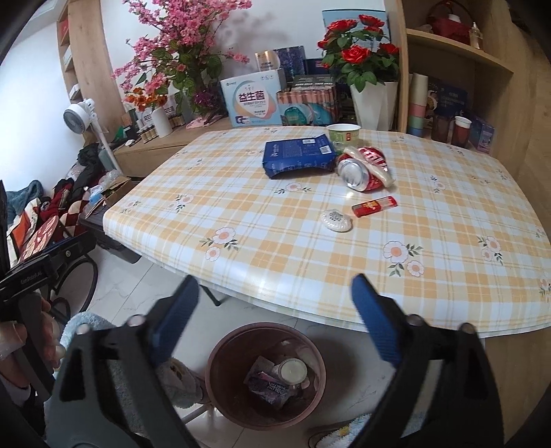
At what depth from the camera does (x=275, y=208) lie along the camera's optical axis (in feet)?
1.228

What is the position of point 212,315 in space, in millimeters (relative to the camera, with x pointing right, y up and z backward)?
(-249, -370, -750)

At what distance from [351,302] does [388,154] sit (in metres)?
0.403

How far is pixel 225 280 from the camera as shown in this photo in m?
0.295

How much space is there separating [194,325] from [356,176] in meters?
0.771

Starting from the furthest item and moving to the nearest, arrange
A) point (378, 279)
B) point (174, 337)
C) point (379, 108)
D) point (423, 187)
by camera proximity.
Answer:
1. point (379, 108)
2. point (423, 187)
3. point (378, 279)
4. point (174, 337)

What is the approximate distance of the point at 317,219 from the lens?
337 millimetres

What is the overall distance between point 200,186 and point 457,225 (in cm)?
54.8

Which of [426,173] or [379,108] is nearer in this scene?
[426,173]

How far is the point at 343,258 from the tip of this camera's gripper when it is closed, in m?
0.173

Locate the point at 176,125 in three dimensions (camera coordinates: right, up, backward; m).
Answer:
(-0.684, 0.655, -1.243)

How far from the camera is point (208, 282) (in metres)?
0.309

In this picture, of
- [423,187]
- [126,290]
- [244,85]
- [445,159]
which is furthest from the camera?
[126,290]

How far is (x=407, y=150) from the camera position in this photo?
1.548 feet

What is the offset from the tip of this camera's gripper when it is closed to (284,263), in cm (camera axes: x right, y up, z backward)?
(1.0, -2.2, -15.7)

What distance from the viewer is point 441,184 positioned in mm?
352

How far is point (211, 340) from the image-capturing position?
2.196 feet

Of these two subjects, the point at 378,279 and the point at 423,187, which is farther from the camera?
the point at 423,187

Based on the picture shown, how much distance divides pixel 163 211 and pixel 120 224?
0.499ft

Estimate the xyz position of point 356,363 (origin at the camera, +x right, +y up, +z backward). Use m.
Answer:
(0.260, -0.462, -0.536)

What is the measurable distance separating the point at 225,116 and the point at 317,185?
37.55 inches

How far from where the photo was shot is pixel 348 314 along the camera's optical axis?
0.227 m

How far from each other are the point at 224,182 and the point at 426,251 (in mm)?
426

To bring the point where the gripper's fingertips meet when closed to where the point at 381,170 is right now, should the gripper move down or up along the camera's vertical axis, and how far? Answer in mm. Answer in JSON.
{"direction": "up", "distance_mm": 129}

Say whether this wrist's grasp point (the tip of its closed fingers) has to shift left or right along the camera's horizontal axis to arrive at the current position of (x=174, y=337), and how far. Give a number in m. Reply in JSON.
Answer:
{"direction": "left", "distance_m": 0.044}

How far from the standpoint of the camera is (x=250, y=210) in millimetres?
382

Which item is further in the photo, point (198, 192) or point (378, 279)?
point (198, 192)
